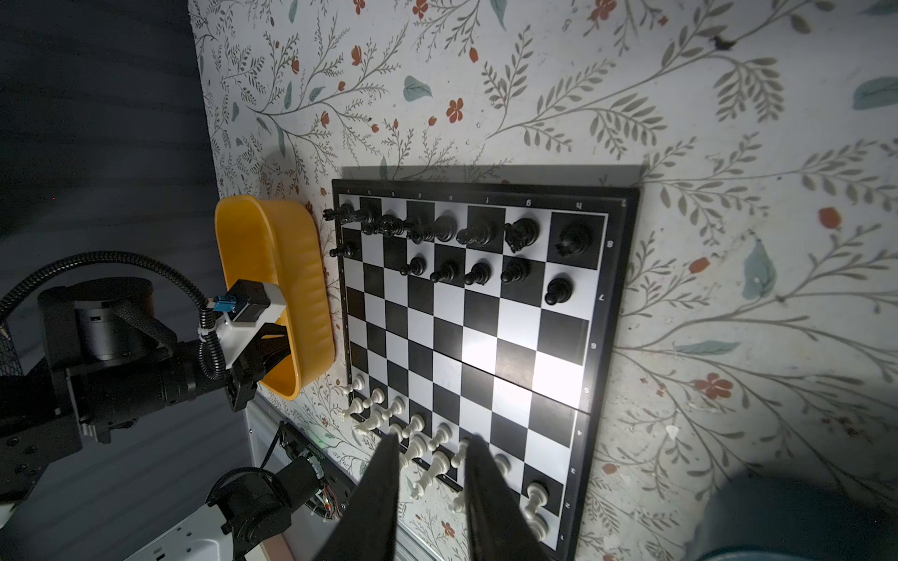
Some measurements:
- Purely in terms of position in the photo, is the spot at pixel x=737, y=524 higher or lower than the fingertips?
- Lower.
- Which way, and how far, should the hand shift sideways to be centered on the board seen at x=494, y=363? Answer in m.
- Right by 0.052 m.
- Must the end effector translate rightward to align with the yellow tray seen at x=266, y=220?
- No.
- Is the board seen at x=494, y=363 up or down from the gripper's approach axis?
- Down.
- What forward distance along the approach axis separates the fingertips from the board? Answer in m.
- 0.137 m.
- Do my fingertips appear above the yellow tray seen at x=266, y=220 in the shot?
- No.
